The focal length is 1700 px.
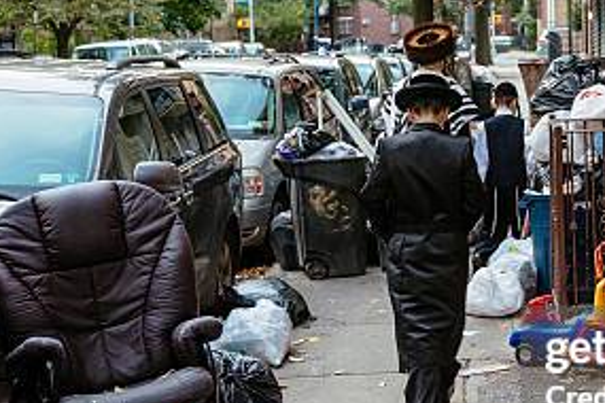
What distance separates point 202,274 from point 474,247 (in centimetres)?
295

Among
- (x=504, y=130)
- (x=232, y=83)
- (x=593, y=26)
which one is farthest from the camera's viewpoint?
(x=593, y=26)

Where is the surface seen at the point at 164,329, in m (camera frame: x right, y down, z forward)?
(-0.60, 0.56, 7.42)

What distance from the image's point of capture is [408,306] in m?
7.96

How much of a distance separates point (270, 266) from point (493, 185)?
2708 millimetres

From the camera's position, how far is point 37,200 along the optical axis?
7539 mm

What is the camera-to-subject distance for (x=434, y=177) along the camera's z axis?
789 centimetres

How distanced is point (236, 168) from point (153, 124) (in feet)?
6.03

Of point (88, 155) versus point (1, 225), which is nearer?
point (1, 225)

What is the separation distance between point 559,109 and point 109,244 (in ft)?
25.5

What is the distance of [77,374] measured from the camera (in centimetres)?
735

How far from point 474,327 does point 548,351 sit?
65.7 inches

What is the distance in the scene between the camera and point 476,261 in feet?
43.3

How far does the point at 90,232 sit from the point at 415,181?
1523mm

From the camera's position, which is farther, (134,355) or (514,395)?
(514,395)

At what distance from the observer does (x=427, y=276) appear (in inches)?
312

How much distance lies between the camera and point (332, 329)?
1146 centimetres

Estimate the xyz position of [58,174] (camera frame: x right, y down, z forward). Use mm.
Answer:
(-1353, -147, 9568)

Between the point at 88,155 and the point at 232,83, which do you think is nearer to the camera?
the point at 88,155

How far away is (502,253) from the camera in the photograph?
39.3ft

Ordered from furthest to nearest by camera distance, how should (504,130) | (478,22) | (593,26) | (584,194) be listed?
(478,22) → (593,26) → (504,130) → (584,194)

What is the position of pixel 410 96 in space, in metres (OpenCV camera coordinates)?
(0.51, -0.50, 8.08)

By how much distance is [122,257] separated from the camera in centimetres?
756
